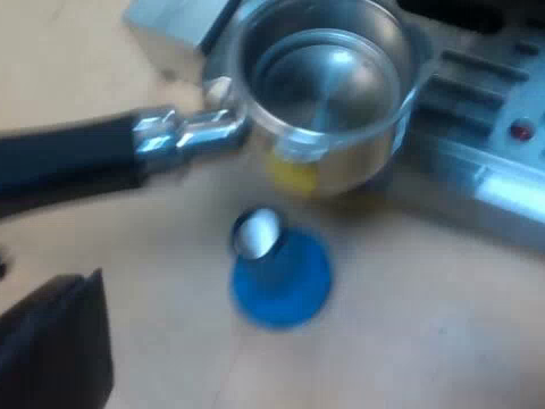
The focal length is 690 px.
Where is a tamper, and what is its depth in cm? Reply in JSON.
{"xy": [282, 275], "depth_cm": 31.2}
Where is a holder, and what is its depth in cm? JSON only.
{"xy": [327, 91], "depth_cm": 23.3}
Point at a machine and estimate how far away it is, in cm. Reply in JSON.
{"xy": [534, 91], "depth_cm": 32.4}
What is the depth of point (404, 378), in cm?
32.6
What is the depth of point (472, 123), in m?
0.32
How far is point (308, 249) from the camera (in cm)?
34.3
